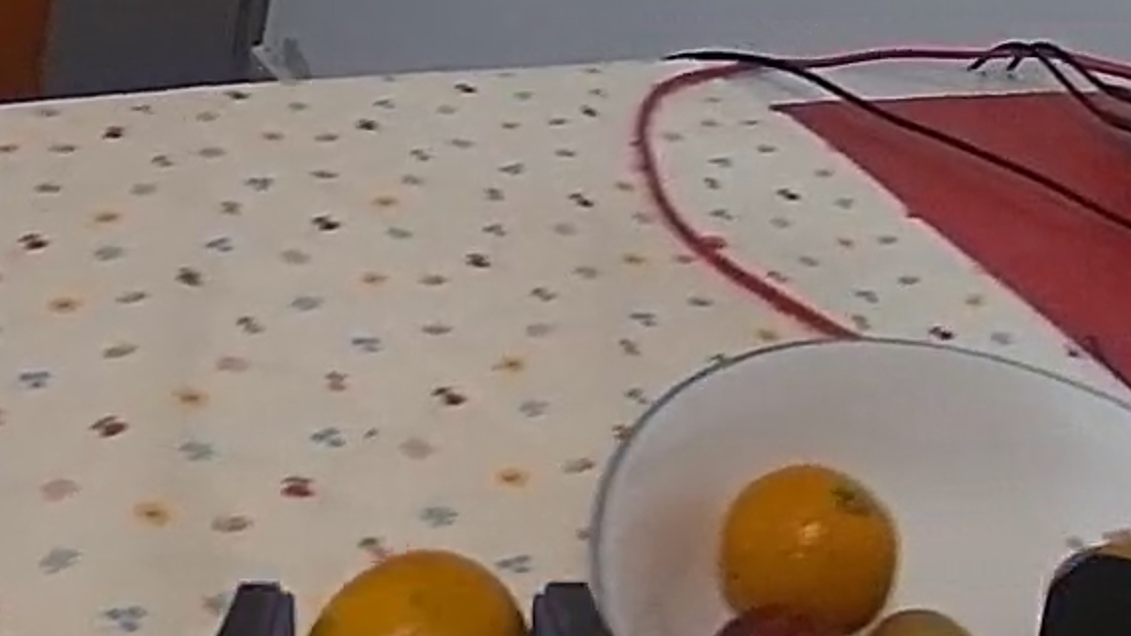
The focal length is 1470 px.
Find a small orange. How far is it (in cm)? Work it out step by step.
Location: (806, 542)
Edge pixels: (723, 526), (895, 563)
Span in the image = sqrt((895 - 723)**2 + (563 - 526)**2) = 176 px
Physical span ~ 3.7 cm
Distance = focal length * physical span / span in the image = 1470 * 3.7 / 176 = 30.9 cm
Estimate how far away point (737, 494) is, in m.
0.318
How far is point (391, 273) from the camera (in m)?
0.417
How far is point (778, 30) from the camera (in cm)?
123.6
